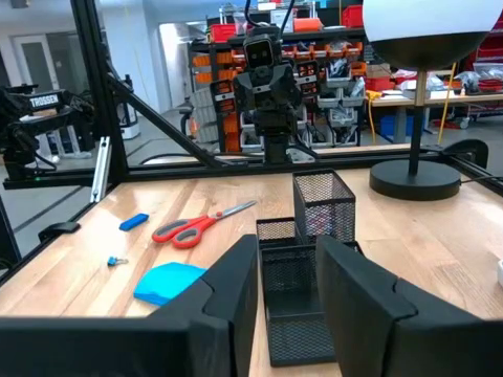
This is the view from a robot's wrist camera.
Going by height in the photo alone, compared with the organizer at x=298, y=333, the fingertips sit higher.
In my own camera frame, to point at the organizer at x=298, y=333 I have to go down.
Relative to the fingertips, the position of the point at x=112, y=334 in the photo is lower.
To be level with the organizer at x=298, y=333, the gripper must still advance 0.15 meters.
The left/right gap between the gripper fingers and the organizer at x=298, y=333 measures 0.03 meters to the right.
